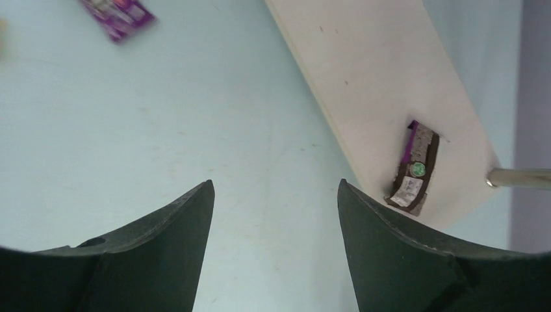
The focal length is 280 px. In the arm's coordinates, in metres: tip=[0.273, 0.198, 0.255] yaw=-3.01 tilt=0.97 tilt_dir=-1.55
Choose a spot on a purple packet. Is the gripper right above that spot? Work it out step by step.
Purple packet: at (121, 15)
Going straight down, the gripper lands at: (246, 179)
Error right in the image: about -0.163 m
Error up in the image: about 0.206 m
Image right, in the arm's axes = (cos(yaw), sin(yaw)) = (cos(-3.01), sin(-3.01)) = (-0.991, -0.131)
Image up, in the arm's axes = (-sin(yaw), cos(yaw)) = (0.131, -0.991)
Move = error right * image right + error up * image up = -0.163 * (-0.991, -0.131) + 0.206 * (0.131, -0.991) = (0.189, -0.183) m
New position = tip + move = (0.273, 0.198) + (0.189, -0.183) = (0.462, 0.015) m
Length of the move = sqrt(0.189^2 + (-0.183)^2) = 0.263 m
Lined up (within 0.02 m)? 0.263 >= 0.02, so no
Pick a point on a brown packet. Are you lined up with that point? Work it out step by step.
Brown packet: at (406, 198)
Going straight down, the gripper lands at: (246, 179)
Error right in the image: about 0.186 m
Error up in the image: about -0.022 m
Image right, in the arm's axes = (cos(yaw), sin(yaw)) = (cos(-3.01), sin(-3.01)) = (-0.991, -0.131)
Image up, in the arm's axes = (-sin(yaw), cos(yaw)) = (0.131, -0.991)
Move = error right * image right + error up * image up = 0.186 * (-0.991, -0.131) + (-0.022) * (0.131, -0.991) = (-0.187, -0.003) m
New position = tip + move = (0.273, 0.198) + (-0.187, -0.003) = (0.086, 0.195) m
Length of the move = sqrt((-0.187)^2 + (-0.003)^2) = 0.187 m
Lined up (within 0.02 m)? 0.187 >= 0.02, so no
